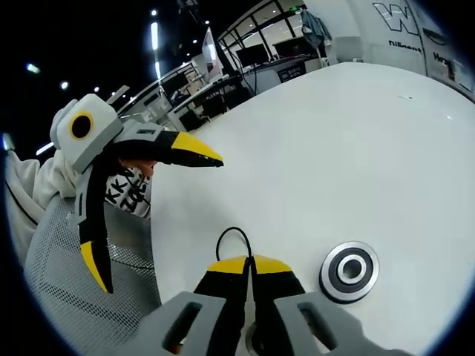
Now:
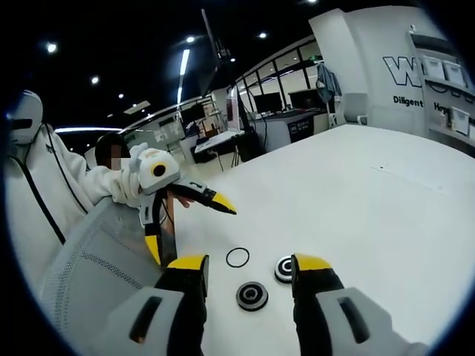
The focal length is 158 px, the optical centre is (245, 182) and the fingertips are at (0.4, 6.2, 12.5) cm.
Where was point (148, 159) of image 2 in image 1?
[65, 117]
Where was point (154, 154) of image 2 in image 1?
[73, 106]
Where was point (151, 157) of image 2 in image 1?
[70, 111]
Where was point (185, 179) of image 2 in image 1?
[130, 130]
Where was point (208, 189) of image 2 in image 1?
[164, 132]
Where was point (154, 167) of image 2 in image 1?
[71, 125]
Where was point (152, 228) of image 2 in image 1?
[88, 229]
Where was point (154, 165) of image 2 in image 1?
[71, 121]
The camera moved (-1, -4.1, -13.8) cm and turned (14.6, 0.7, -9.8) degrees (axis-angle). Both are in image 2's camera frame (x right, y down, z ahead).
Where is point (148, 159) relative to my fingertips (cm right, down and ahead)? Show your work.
Match in image 1: (65, 117)
Lens distortion: too large to triangulate
Depth ≈ 21.4 cm
Right of the camera ≈ -15.4 cm
Down from the camera ≈ -3.6 cm
Offset = (right, down, depth) − fingertips = (-15.4, -3.6, 21.4) − (0.4, 6.2, 12.5) = (-15.8, -9.8, 8.9) cm
If I closed now, would that point be between the fingertips? no
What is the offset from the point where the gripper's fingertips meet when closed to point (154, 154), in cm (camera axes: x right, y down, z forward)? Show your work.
Match in image 1: (73, 106)
Lens distortion: too large to triangulate
Depth ≈ 22.2 cm
Right of the camera ≈ -14.8 cm
Down from the camera ≈ -4.5 cm
Offset = (right, down, depth) − fingertips = (-14.8, -4.5, 22.2) − (0.4, 6.2, 12.5) = (-15.2, -10.7, 9.7) cm
If I closed now, would that point be between the fingertips? no
